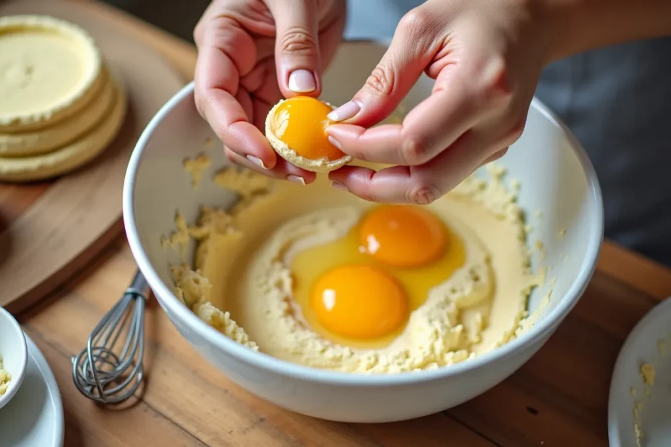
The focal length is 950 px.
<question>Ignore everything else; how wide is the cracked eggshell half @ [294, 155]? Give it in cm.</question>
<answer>approx. 3.9 cm</answer>
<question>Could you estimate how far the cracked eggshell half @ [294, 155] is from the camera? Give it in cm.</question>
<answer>approx. 44.7 cm</answer>
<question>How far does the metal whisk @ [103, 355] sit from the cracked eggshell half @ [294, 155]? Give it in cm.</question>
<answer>approx. 14.2 cm</answer>
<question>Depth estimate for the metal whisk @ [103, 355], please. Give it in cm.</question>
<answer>approx. 47.7 cm</answer>
